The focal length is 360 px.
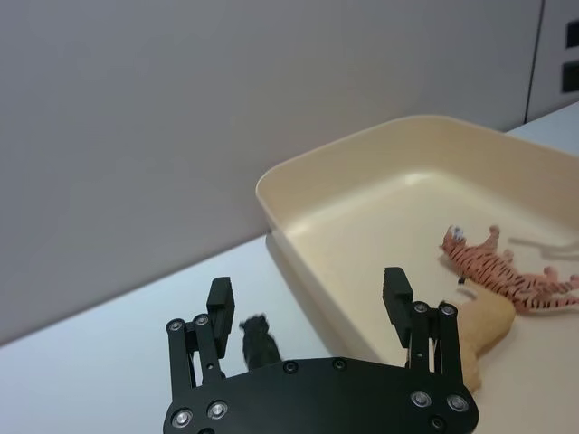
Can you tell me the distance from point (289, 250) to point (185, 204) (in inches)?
5.32

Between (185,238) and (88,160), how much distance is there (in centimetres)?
12.5

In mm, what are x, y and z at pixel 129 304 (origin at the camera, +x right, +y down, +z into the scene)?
(-168, 96, 369)

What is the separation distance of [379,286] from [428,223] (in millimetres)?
106

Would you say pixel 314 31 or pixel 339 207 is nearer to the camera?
pixel 314 31

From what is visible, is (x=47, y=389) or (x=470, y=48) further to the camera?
(x=470, y=48)

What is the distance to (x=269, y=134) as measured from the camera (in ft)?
1.245

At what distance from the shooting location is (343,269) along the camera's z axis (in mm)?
343

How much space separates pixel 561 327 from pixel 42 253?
1.458ft

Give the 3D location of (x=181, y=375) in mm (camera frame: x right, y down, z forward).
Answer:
(-42, 63, 137)

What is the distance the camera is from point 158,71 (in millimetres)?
310

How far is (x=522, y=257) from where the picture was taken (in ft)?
1.039

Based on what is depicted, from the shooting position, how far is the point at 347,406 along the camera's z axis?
105 mm

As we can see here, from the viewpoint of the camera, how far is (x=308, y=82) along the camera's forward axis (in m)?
0.371

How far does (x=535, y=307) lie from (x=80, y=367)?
14.69 inches

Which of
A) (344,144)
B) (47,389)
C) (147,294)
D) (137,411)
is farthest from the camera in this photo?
(344,144)

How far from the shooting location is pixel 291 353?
0.964 feet

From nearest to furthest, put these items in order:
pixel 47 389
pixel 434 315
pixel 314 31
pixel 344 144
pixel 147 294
pixel 434 315 < pixel 47 389 < pixel 314 31 < pixel 147 294 < pixel 344 144

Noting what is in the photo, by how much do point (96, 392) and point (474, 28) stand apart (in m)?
0.542

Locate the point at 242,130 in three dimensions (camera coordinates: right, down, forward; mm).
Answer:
(-49, -83, 366)

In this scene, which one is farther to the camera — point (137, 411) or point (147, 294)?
point (147, 294)

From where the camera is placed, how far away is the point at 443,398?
4.17 inches

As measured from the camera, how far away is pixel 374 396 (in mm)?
108
